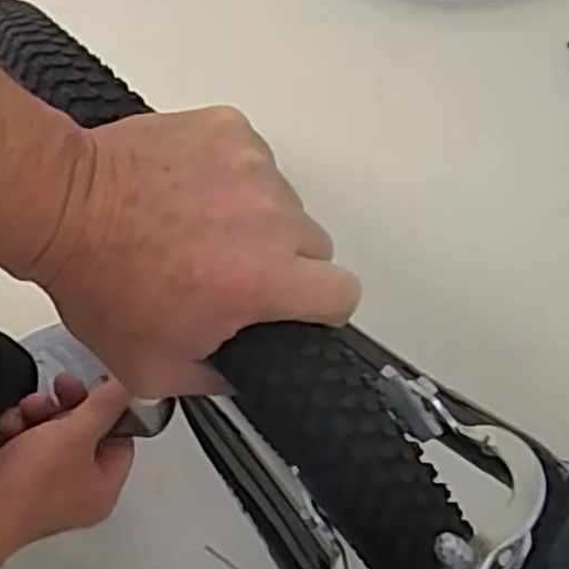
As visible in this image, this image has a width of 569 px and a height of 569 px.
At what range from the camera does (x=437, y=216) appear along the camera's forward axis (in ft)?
3.038

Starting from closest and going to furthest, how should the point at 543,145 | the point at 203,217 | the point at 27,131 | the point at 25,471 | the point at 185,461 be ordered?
the point at 27,131
the point at 203,217
the point at 25,471
the point at 185,461
the point at 543,145

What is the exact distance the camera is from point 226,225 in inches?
10.80

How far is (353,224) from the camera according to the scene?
0.944 m

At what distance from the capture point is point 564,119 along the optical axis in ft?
2.926

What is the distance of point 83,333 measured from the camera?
286 millimetres

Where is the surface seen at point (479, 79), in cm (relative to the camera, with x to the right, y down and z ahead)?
(23.0, -24.3, 90.7)

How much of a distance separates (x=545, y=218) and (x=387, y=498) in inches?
26.11

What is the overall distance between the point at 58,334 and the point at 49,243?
49.2 centimetres

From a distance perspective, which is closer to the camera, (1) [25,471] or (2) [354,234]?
(1) [25,471]

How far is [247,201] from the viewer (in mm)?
278

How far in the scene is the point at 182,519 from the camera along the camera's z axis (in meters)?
0.738

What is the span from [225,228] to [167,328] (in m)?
0.042

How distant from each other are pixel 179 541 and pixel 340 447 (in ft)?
1.649

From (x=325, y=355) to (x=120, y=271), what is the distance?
3.38 inches

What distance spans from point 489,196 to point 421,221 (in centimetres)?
8.2

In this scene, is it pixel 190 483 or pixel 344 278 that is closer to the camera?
pixel 344 278

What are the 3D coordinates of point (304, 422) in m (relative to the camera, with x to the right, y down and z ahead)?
(0.007, 0.052, 0.296)

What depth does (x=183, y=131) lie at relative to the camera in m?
0.295

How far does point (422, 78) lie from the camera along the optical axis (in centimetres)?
91.8

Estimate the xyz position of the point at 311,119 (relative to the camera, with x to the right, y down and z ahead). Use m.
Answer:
(0.034, -0.209, 0.957)

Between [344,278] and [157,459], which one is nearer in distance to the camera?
[344,278]

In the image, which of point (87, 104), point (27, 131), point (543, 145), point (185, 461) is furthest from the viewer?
point (543, 145)
